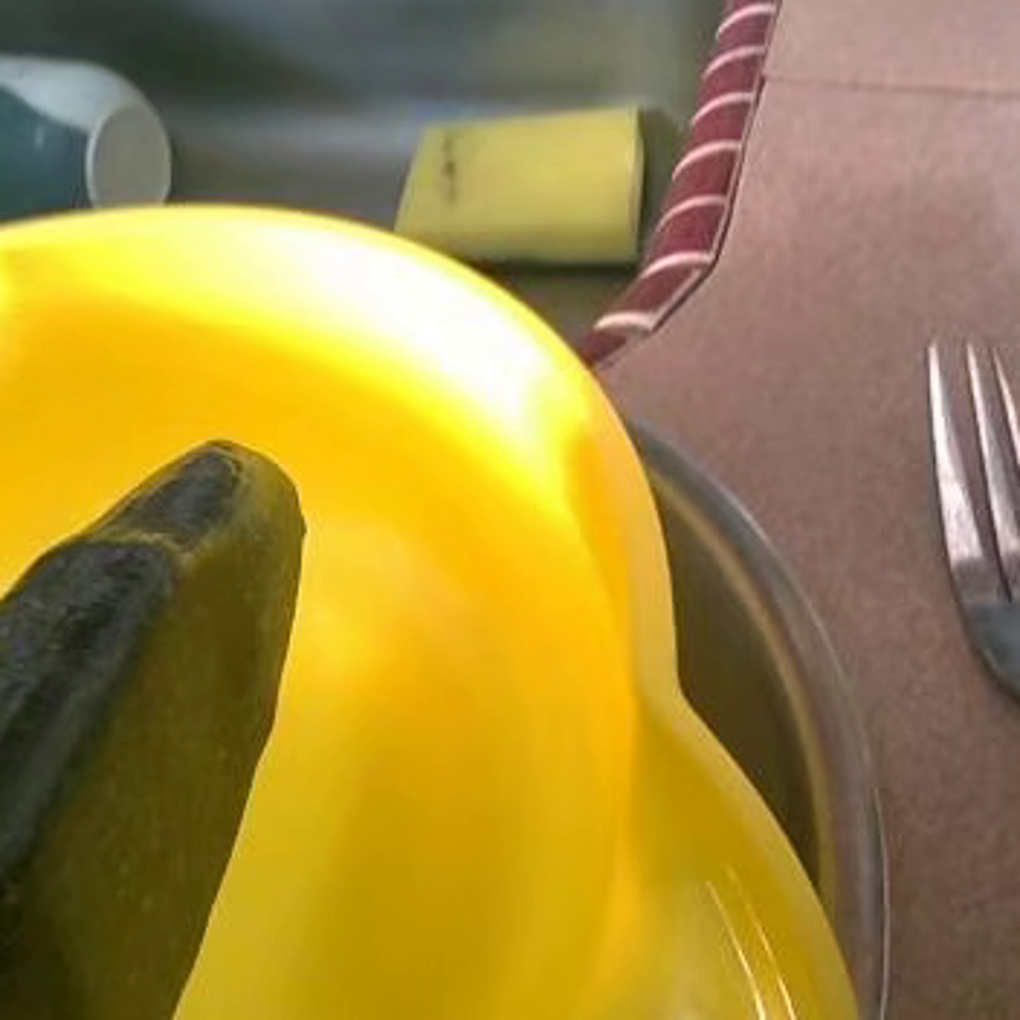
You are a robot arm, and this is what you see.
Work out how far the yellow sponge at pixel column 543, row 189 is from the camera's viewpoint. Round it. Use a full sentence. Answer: The estimated depth of the yellow sponge at pixel column 543, row 189 from the camera is 46 cm.
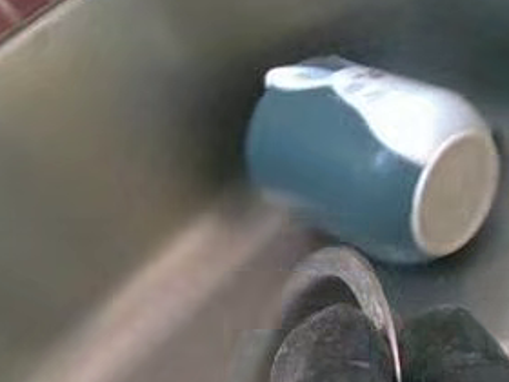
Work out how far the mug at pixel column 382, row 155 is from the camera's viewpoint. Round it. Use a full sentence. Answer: The estimated depth of the mug at pixel column 382, row 155 from the camera is 29 cm.
